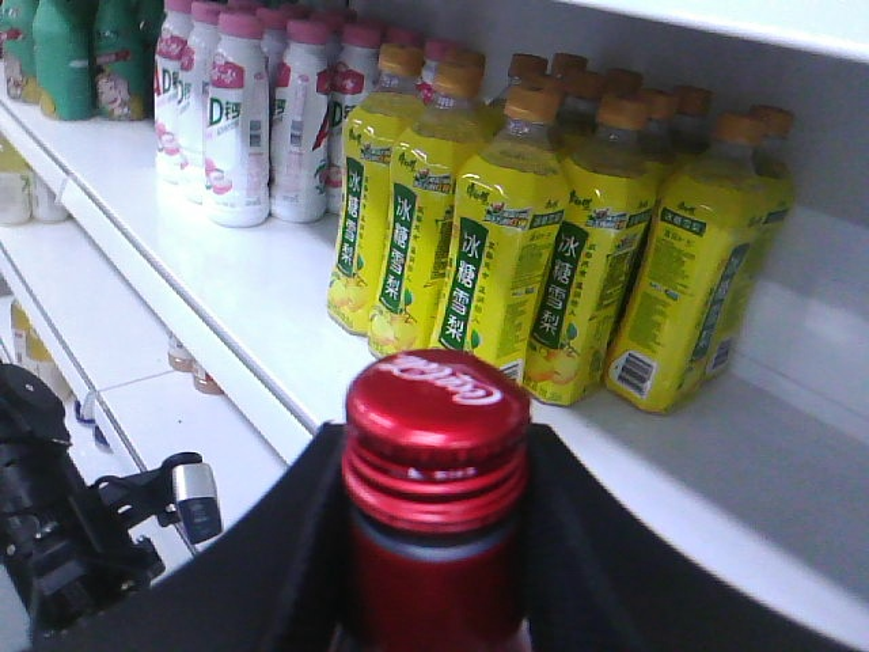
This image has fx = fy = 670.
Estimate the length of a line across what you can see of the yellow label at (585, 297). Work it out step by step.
Actual size ≈ 16.6 cm
Opposite edges: (564, 404), (610, 176)
Apparent size = sqrt((610 - 564)^2 + (404 - 176)^2) = 233 px
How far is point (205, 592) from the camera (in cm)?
6.8
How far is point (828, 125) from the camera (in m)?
0.493
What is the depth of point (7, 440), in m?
0.402
